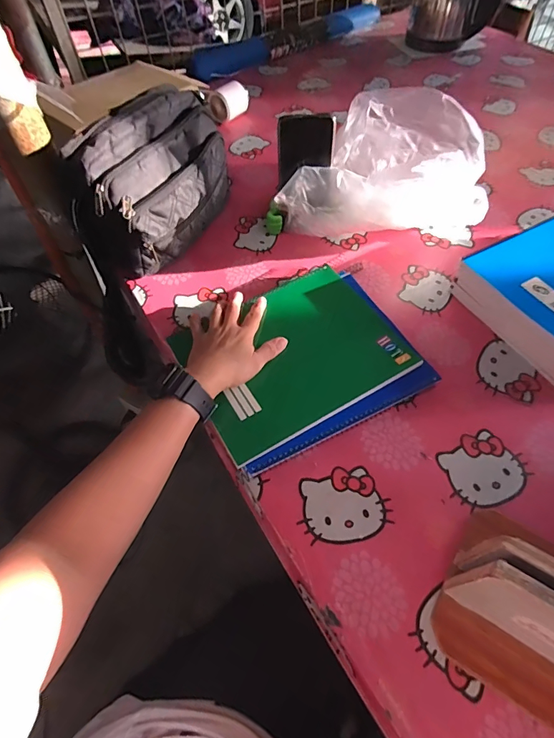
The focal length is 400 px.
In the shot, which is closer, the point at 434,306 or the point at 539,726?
the point at 539,726

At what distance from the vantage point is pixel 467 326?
0.531 meters

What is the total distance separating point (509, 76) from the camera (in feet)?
3.043

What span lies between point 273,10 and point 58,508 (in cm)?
132.7

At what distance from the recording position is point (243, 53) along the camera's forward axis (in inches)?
39.92

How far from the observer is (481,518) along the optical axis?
15.59 inches

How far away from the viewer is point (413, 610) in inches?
14.01

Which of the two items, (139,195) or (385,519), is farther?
(139,195)

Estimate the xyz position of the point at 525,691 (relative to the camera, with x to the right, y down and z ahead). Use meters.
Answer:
(0.198, 0.258, 0.320)

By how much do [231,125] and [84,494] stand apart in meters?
0.824

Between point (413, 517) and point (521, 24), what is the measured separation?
1.700 m

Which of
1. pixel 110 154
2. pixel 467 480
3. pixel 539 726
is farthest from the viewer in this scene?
pixel 110 154

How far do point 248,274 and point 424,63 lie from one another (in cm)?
86.2

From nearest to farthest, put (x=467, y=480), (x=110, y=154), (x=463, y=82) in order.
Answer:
(x=467, y=480) < (x=110, y=154) < (x=463, y=82)

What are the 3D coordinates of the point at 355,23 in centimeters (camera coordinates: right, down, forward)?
(21.4, -94.7, 109.9)

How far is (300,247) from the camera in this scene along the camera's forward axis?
24.67 inches

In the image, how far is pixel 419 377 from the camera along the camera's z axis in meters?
0.473

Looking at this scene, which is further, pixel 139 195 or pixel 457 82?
pixel 457 82

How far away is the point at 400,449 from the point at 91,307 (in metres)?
0.613

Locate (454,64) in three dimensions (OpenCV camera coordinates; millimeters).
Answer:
(443, -762, 1005)

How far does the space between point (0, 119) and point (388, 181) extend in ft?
1.547

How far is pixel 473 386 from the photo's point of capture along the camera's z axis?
47.7 cm

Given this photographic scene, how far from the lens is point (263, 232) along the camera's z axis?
64.9 centimetres
